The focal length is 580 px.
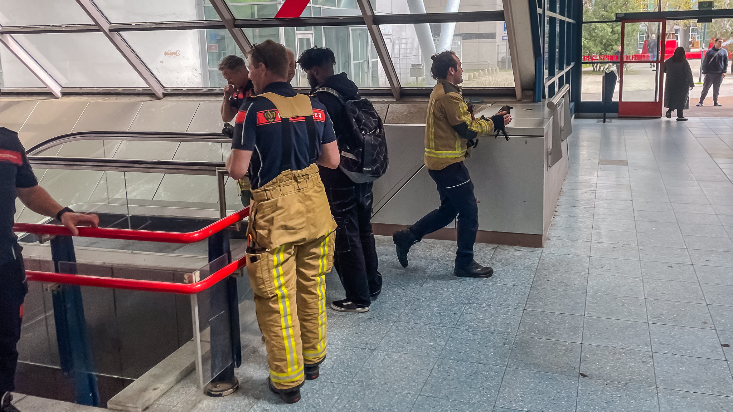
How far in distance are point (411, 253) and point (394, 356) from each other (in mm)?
1871

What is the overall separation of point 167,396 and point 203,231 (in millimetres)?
846

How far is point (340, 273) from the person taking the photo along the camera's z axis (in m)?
3.82

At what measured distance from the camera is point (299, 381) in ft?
9.00

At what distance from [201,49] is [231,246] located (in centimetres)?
500

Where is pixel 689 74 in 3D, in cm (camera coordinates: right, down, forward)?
(671, -274, 1216)

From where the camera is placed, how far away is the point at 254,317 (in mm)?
3531

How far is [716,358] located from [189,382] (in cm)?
269

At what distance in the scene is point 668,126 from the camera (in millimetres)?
11594

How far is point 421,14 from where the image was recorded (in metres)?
5.73

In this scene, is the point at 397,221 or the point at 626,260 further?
the point at 397,221

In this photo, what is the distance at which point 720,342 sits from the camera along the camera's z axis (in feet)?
10.4

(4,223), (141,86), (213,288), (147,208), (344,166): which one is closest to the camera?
(4,223)

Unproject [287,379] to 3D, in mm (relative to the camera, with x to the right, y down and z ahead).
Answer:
(-366, 808, 2711)

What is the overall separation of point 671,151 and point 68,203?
8.25 meters

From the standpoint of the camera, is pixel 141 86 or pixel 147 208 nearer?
pixel 147 208

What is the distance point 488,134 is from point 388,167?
963 mm

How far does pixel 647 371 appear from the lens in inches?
114

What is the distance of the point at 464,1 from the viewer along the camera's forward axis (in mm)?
5496

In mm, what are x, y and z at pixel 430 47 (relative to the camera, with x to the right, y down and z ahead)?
(668, -1670, 6145)

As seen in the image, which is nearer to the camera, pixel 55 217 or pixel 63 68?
pixel 55 217

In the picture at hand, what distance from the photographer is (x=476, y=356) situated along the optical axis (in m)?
3.12

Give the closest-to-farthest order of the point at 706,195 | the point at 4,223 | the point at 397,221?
the point at 4,223 → the point at 397,221 → the point at 706,195
